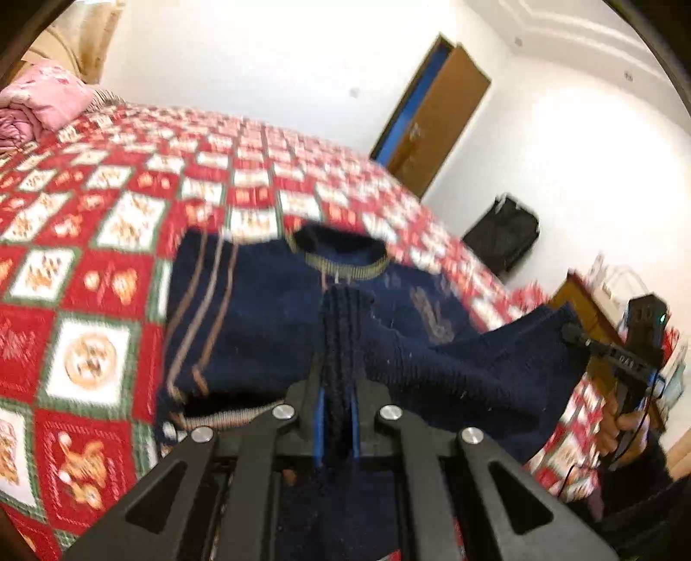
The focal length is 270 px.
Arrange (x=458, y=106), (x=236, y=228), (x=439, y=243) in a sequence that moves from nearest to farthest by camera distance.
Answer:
(x=236, y=228), (x=439, y=243), (x=458, y=106)

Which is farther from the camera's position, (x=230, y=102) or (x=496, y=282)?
(x=230, y=102)

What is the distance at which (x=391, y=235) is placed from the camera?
57.4cm

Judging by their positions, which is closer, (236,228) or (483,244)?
(236,228)

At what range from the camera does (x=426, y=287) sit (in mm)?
423

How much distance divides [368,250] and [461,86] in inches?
104.67

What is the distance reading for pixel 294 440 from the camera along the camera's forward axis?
7.0cm

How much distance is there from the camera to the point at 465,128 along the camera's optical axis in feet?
7.213

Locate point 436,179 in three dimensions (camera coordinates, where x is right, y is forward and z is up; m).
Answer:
(1.142, 2.690, 1.328)

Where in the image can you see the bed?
(86,268)

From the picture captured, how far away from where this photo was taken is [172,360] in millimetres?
159

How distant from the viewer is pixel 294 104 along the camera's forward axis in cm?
170.0

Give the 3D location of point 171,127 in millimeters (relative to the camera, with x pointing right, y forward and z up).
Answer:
(-532, 598, 535)

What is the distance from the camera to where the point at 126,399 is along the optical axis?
5.25 inches

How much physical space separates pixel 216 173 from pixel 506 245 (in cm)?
208.7

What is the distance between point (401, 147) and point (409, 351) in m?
2.430

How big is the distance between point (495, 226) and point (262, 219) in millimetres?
2174

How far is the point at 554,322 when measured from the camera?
22.2cm
